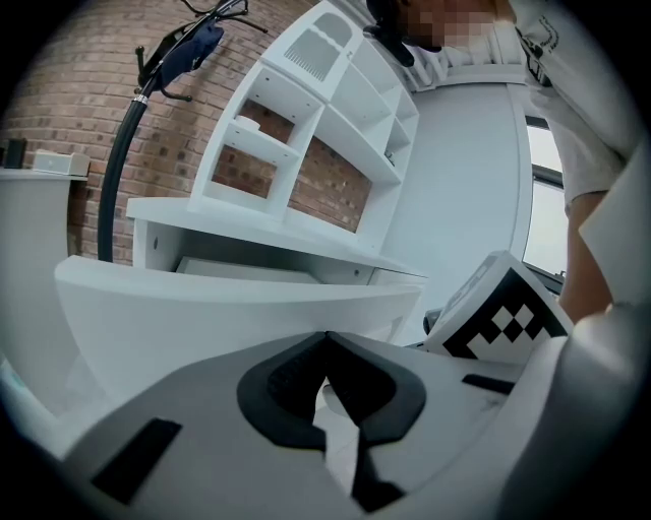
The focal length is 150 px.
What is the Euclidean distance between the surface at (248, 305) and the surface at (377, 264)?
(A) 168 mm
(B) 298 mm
B
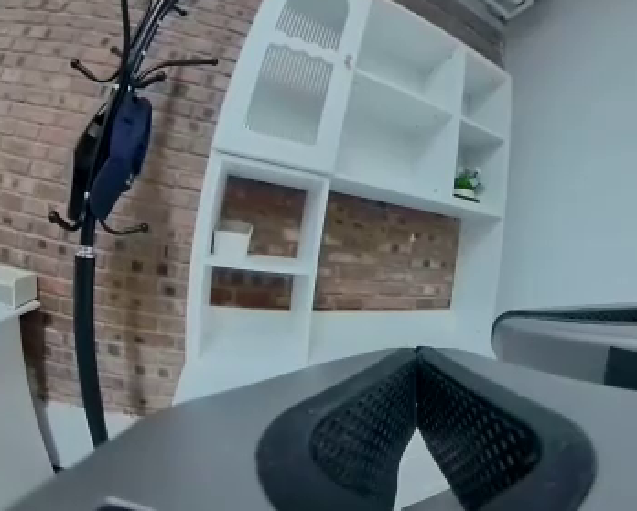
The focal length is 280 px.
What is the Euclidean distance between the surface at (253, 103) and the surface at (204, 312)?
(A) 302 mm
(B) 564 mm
B
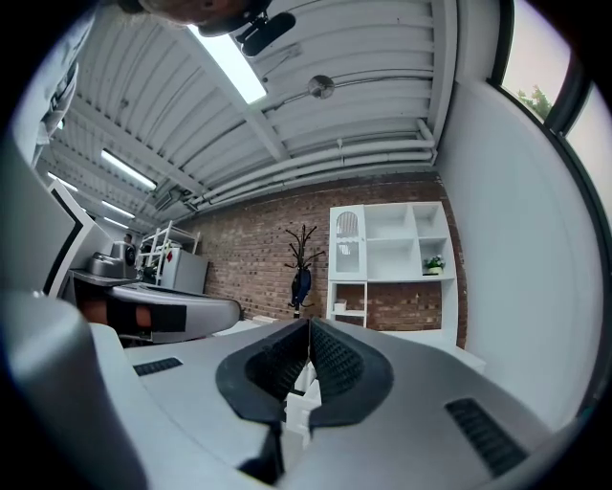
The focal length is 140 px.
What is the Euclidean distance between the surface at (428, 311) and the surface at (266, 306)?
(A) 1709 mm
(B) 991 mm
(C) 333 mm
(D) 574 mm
A
